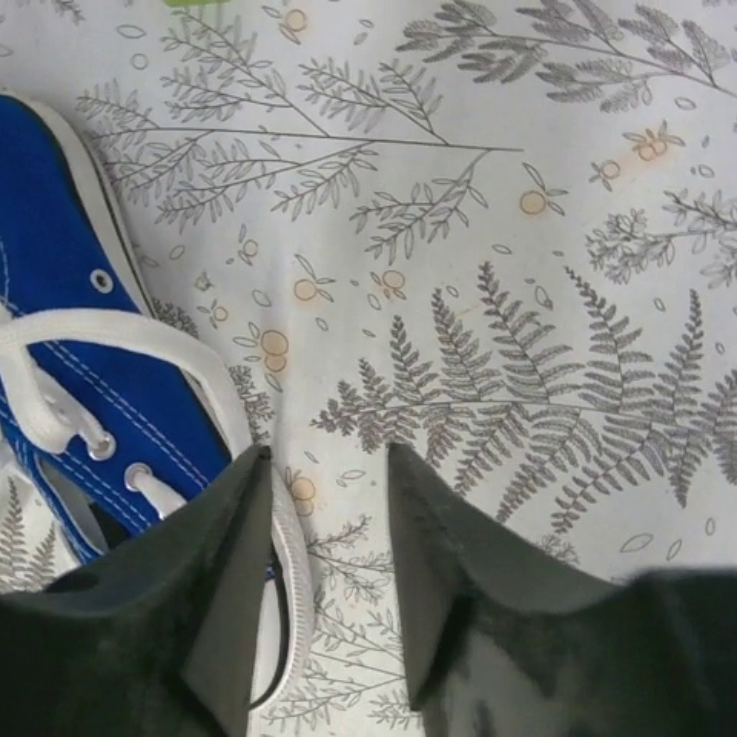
Compute the lateral displacement of the shoe near x=123, y=423 from the center of the fingertips.
0.068 m to the left.
how far do the fingers have to go forward to get to the shoe near x=123, y=423
Approximately 0.047 m.
